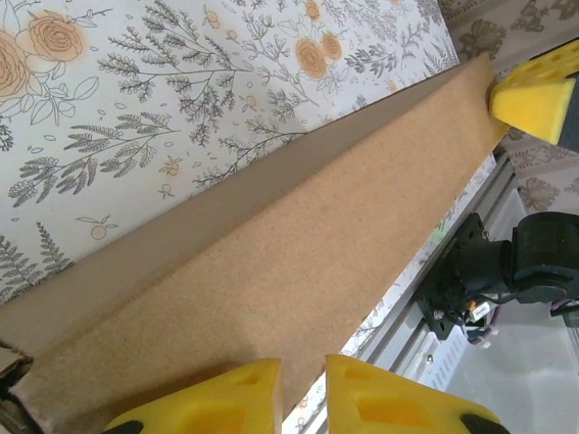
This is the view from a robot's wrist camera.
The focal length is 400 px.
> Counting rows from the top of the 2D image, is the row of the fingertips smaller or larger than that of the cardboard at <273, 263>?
larger
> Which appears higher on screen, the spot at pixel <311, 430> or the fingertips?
the fingertips
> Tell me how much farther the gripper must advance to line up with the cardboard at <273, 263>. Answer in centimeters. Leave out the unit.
2.5
